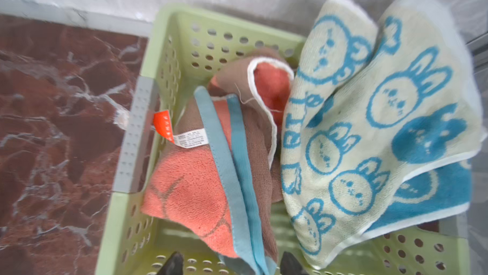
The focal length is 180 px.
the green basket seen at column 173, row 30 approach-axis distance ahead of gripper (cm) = 11.8
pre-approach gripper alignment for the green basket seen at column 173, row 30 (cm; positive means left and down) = [4.4, -10.7]
